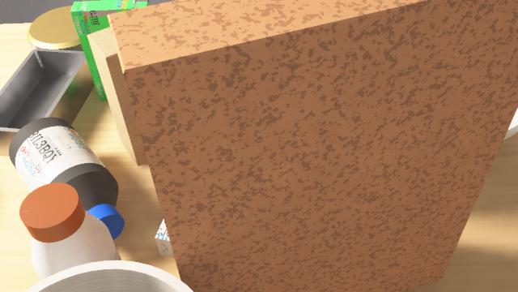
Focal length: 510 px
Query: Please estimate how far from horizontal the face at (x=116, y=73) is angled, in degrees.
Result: 90
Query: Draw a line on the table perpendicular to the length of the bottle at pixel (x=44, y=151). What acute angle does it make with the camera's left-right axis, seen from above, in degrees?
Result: 37
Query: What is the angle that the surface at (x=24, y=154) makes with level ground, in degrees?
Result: 41
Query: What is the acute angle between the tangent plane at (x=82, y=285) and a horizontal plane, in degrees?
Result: 89
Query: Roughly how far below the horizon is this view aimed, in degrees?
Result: 46
